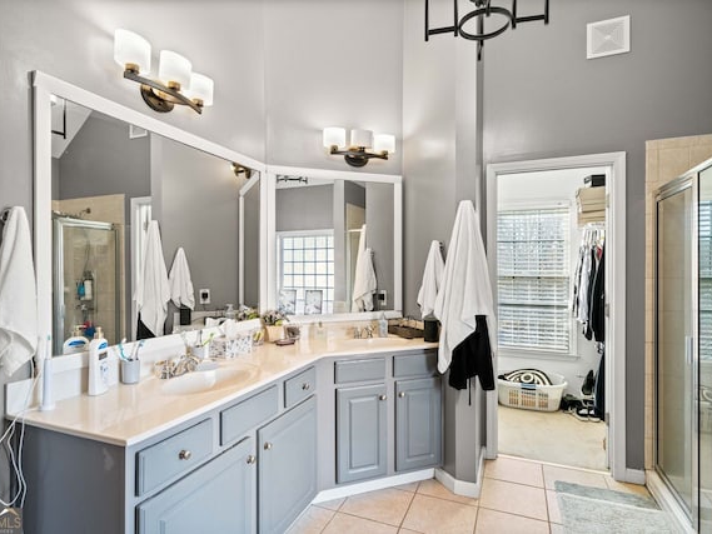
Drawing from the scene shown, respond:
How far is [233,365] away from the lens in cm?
210

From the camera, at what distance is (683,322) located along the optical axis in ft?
7.64

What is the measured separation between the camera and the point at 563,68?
2.89 metres

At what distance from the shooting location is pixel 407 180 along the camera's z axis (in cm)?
314

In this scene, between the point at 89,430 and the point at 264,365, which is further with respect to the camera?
the point at 264,365

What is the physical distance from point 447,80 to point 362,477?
262 cm

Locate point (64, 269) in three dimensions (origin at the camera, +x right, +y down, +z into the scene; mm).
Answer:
(-1193, 10, 1623)

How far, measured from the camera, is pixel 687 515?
2.23 meters

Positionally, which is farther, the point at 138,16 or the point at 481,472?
the point at 481,472

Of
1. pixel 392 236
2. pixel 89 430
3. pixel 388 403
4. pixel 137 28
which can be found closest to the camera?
pixel 89 430

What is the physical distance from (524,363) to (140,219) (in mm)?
4090

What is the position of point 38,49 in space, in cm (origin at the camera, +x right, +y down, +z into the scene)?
(-124, -85, 154)

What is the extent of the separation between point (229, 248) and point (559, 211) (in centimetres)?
355

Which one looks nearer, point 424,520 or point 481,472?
point 424,520

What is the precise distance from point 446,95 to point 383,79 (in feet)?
2.00

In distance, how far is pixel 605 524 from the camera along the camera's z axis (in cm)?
230

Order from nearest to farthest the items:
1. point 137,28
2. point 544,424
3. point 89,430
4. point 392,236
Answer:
point 89,430
point 137,28
point 392,236
point 544,424

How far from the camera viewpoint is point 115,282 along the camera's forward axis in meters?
1.85

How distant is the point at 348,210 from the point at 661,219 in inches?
79.7

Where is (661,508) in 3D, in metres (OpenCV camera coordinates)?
(1.80, 1.43, 2.45)

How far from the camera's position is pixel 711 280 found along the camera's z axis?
203cm

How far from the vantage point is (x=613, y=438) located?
280 centimetres

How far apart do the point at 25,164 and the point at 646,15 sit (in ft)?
11.8
